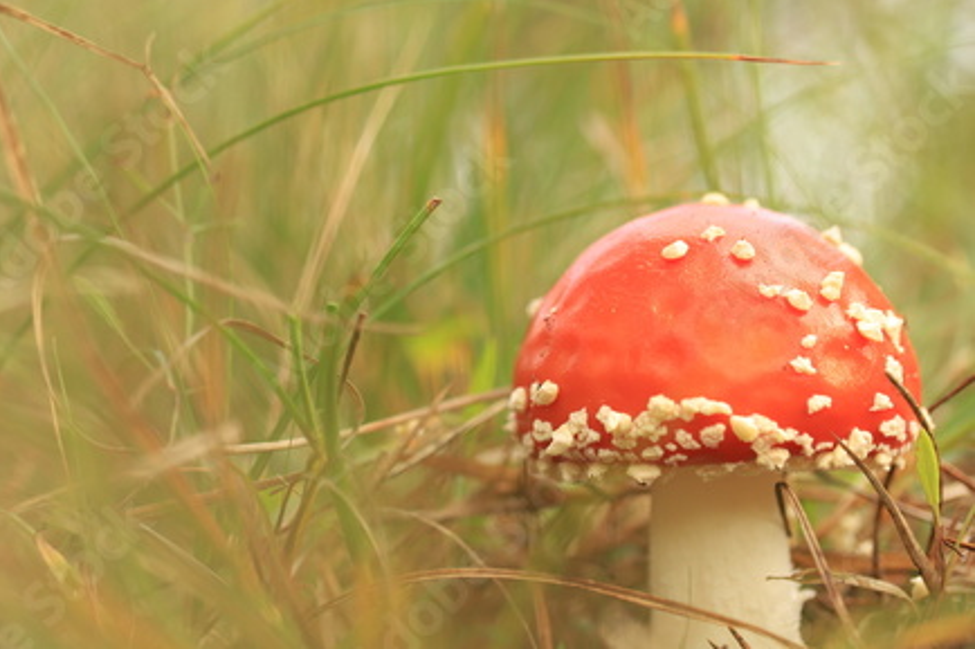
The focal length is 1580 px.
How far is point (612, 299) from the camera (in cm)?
28.0
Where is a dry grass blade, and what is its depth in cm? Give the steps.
Pixel: (578, 587)
Opposite edges: (322, 605), (803, 645)
Apparent span = sqrt((803 - 322)^2 + (645 - 605)^2) = 483 px
Physical span ≈ 8.5 cm
Distance from the camera = focal length * physical span / apparent span = 1580 * 8.5 / 483 = 27.8 cm
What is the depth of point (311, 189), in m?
0.417
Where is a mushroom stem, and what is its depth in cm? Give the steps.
Pixel: (722, 558)
Opposite edges: (697, 472), (749, 645)
Apparent span = sqrt((749 - 697)^2 + (645 - 472)^2) = 181 px
Physical span ≈ 3.4 cm
Distance from the camera = focal length * physical span / apparent span = 1580 * 3.4 / 181 = 29.7 cm
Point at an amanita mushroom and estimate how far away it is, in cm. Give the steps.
Pixel: (715, 394)
Opposite edges: (711, 196), (720, 641)
Apparent span = sqrt((720 - 711)^2 + (641 - 196)^2) = 445 px
Physical span ≈ 7.8 cm
Distance from the camera = focal length * physical span / apparent span = 1580 * 7.8 / 445 = 27.7 cm
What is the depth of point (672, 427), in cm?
26.6
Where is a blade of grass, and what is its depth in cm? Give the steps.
Pixel: (454, 72)
Opposite edges: (124, 214), (791, 59)
Apparent span = sqrt((791 - 124)^2 + (214 - 59)^2) = 685 px
Physical span ≈ 11.5 cm
Distance from the camera = focal length * physical span / apparent span = 1580 * 11.5 / 685 = 26.5 cm
